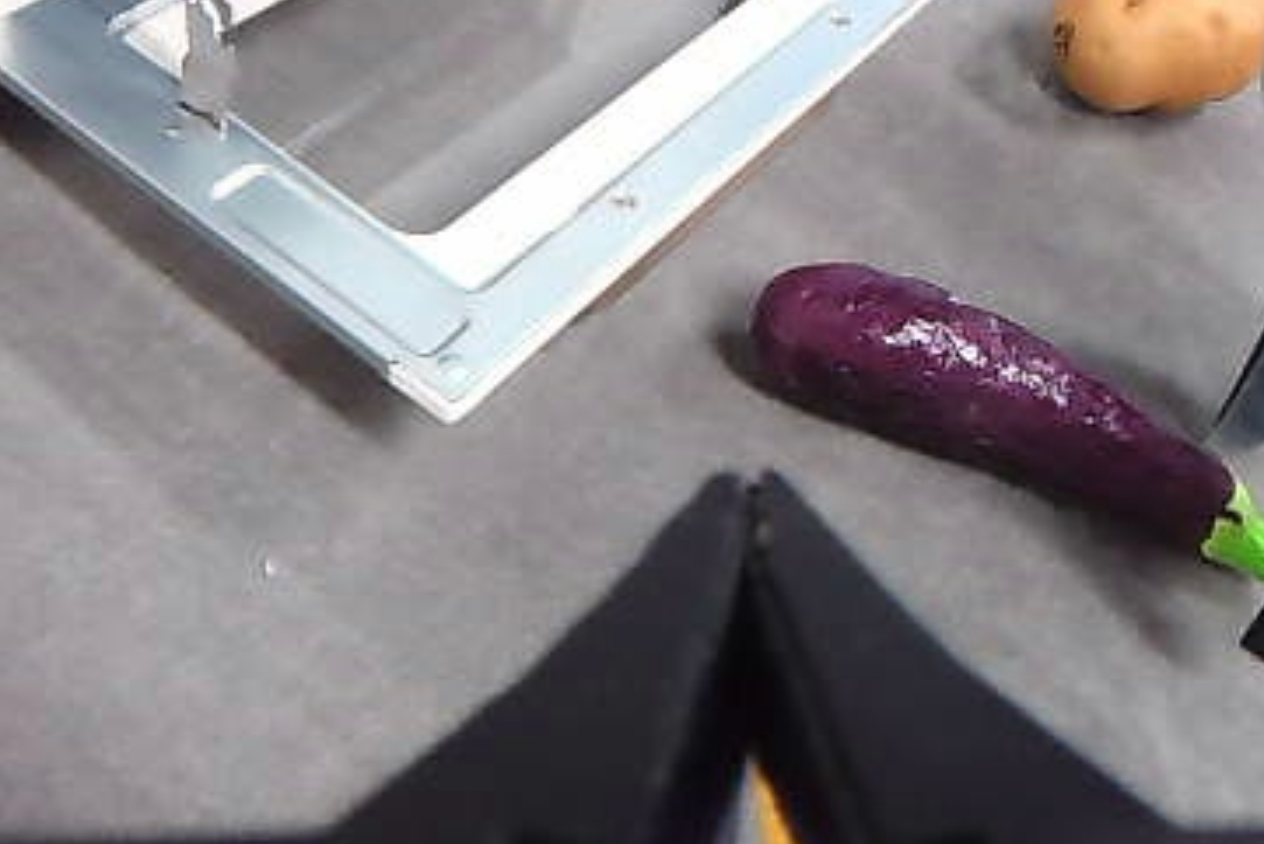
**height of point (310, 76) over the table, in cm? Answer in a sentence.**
Its height is 0.0 cm.

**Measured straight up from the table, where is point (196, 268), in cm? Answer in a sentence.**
Its height is 0.0 cm.

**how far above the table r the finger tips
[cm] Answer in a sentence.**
The tips are 24.8 cm up.

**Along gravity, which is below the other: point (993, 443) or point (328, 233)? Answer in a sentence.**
It's point (993, 443).

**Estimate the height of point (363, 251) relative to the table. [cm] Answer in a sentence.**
Its height is 4.5 cm.

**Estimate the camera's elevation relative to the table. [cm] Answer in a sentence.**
It's 35.2 cm up.

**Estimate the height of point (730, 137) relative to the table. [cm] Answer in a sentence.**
It's 4.6 cm up.

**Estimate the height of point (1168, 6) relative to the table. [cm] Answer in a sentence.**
It's 5.0 cm up.

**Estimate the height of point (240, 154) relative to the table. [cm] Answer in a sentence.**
It's 4.4 cm up.

